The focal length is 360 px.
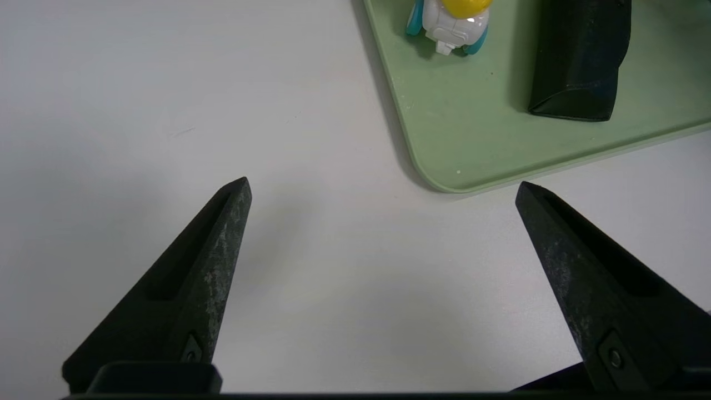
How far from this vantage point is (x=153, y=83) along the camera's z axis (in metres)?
0.244

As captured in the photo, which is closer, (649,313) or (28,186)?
(649,313)

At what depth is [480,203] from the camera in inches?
10.52

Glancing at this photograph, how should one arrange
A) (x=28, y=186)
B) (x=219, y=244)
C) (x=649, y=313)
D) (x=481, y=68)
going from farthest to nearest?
(x=481, y=68)
(x=28, y=186)
(x=219, y=244)
(x=649, y=313)

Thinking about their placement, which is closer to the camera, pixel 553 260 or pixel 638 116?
pixel 553 260

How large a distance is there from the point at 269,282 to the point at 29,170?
0.552 ft

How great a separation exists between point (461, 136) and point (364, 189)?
0.279ft

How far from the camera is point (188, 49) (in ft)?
0.823

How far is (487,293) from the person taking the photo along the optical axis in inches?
10.17

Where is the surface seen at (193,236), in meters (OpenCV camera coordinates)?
(-0.041, 0.009, 0.091)

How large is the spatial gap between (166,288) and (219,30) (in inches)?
9.29

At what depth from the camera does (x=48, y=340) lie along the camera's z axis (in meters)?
0.214

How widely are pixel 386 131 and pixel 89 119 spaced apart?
201 millimetres

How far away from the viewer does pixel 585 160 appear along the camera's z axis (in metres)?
0.278

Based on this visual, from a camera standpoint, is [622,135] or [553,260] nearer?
[553,260]

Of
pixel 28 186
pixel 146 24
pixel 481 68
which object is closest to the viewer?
pixel 28 186

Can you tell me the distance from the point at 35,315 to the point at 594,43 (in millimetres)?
410

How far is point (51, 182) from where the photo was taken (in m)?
0.226

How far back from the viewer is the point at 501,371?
9.95 inches

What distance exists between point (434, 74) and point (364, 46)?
2.24 inches

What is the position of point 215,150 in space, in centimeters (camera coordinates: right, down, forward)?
(-9.5, -3.6, 24.4)

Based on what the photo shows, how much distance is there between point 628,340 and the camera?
71mm

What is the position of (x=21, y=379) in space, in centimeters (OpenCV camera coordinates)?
(-19.6, 10.4, 20.9)
